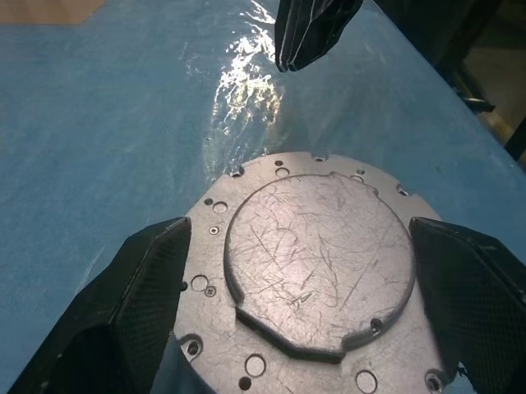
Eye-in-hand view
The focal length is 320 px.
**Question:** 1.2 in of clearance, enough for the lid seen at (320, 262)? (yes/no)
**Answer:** No.

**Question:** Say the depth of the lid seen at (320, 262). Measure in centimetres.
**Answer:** 9.3 cm.

